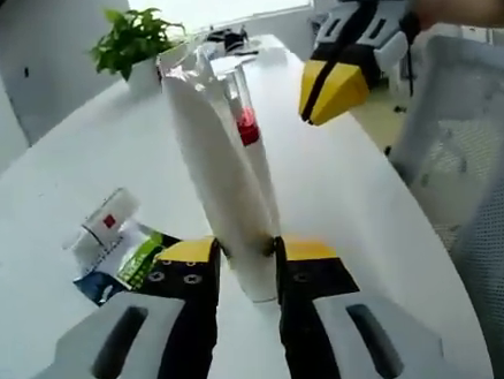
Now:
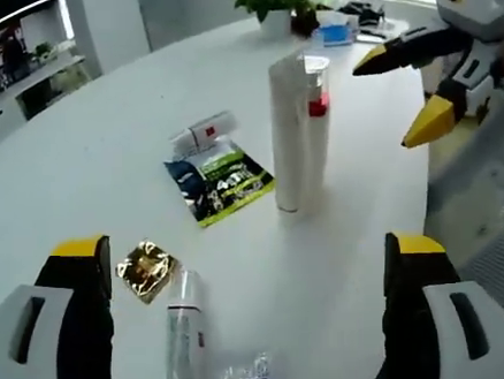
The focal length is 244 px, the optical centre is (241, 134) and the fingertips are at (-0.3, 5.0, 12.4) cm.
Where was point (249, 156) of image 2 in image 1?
[168, 235]
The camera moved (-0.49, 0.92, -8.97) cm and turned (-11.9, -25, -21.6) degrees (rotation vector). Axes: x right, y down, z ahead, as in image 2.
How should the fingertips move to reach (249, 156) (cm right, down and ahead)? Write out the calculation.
In image 1: (168, 235)
Lens distortion: too large to triangulate
Estimated depth ≈ 36.4 cm
Right of the camera = (x - centre x) × depth / focal length = (249 - 241) × 36.4 / 244 = 1.2 cm
Down from the camera = (y - centre y) × depth / focal length = (156 - 134) × 36.4 / 244 = 3.3 cm
Offset = (right, down, depth) - fingertips = (1.2, 3.3, 36.4) - (-0.3, 5.0, 12.4) = (1.5, -1.7, 24.0) cm
Would the fingertips close on that exact spot? no
